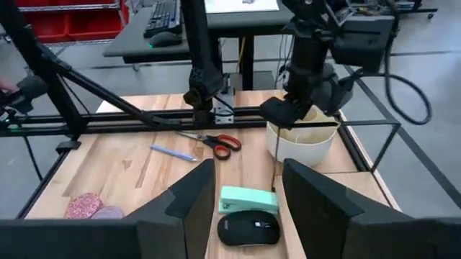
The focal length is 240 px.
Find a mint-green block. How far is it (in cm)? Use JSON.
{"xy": [248, 198], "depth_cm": 43.8}
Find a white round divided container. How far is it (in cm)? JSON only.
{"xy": [301, 151], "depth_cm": 50.1}
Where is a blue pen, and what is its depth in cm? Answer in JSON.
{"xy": [184, 157], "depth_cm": 58.5}
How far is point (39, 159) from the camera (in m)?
0.61
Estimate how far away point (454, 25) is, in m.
3.49
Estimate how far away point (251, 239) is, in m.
0.41
